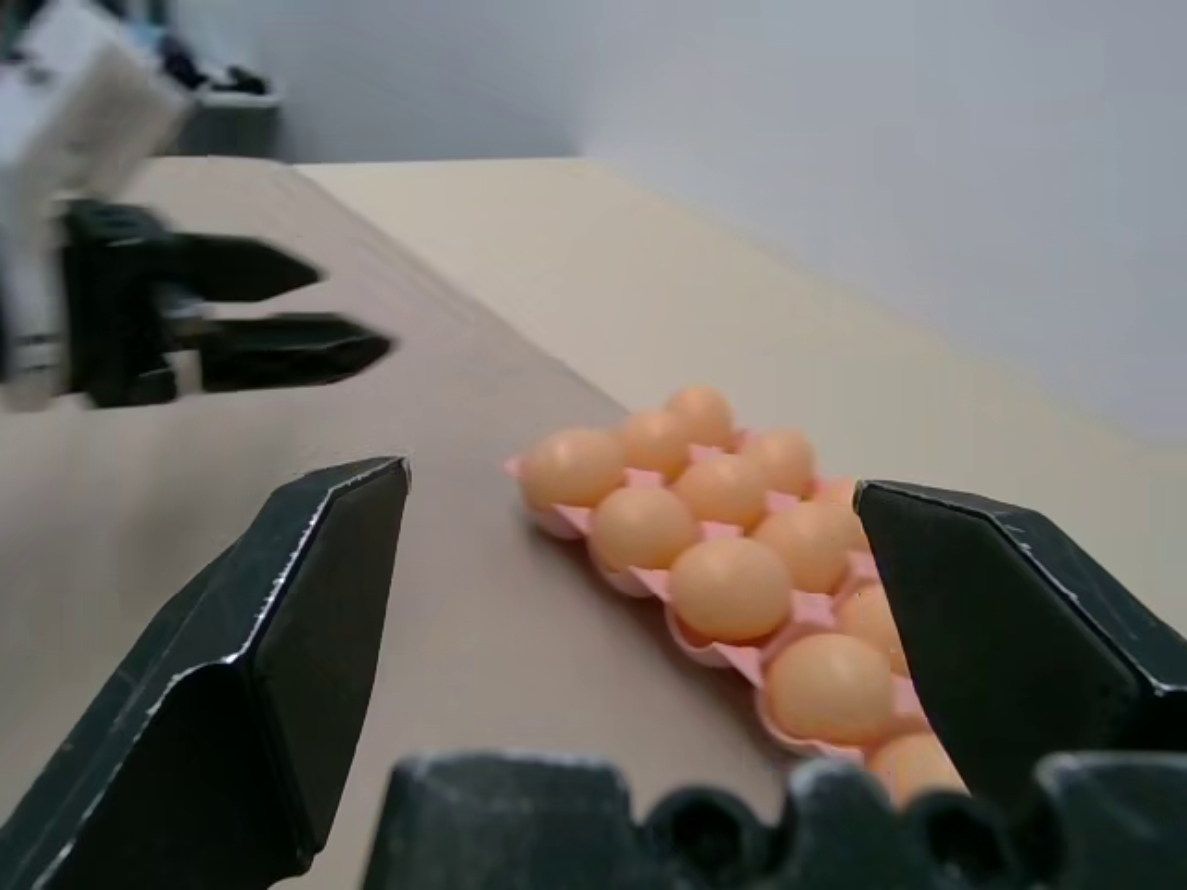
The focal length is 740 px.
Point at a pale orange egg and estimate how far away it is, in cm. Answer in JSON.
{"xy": [640, 527], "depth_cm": 29.2}
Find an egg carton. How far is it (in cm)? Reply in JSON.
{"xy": [813, 610], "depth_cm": 27.9}
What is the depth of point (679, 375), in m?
0.492
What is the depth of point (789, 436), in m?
0.370
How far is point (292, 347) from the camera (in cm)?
25.8
